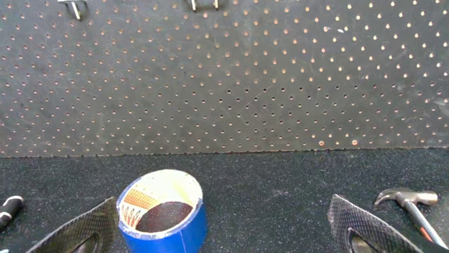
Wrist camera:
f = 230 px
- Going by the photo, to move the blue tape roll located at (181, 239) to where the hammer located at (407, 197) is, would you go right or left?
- Right.
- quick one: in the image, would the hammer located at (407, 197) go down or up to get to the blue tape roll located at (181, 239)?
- Down.
